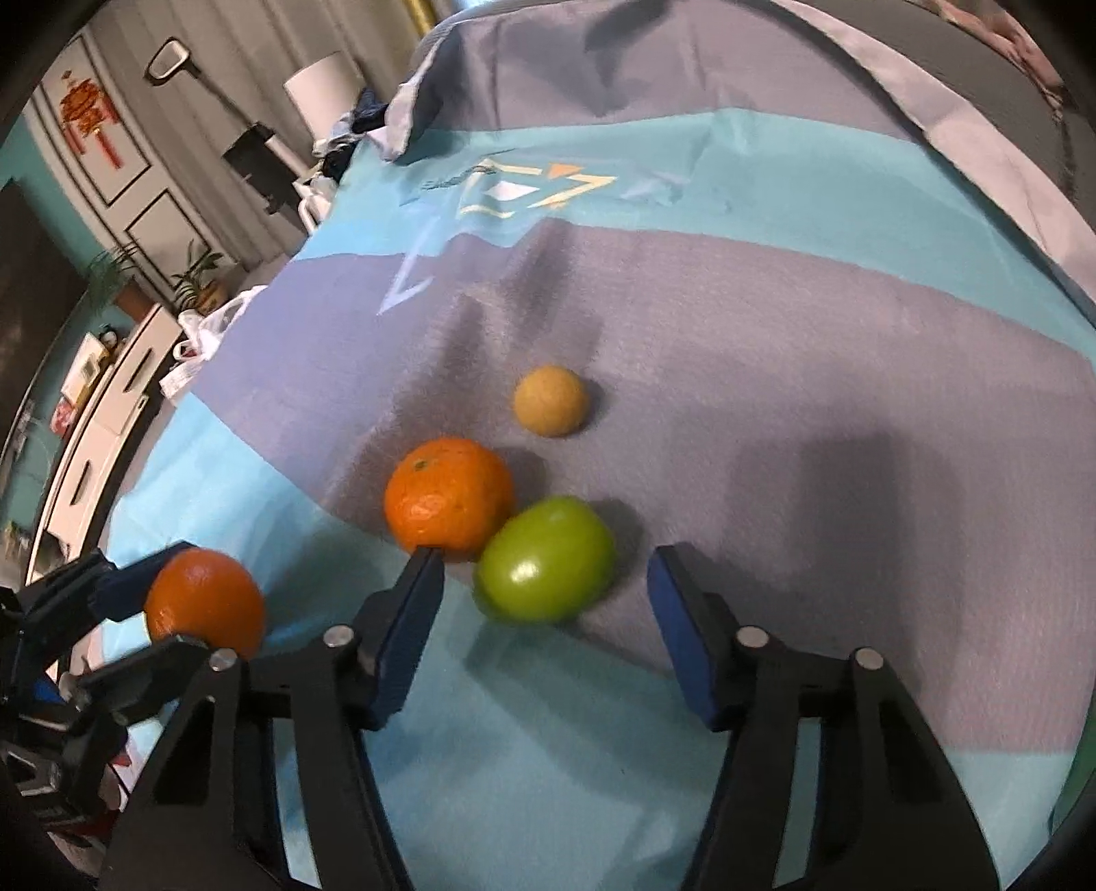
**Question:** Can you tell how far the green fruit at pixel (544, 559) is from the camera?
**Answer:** around 106 mm

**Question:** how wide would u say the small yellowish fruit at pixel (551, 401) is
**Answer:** around 27 mm

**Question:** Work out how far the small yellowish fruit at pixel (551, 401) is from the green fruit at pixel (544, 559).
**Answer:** around 58 mm

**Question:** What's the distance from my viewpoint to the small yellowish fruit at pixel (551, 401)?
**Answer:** around 143 mm

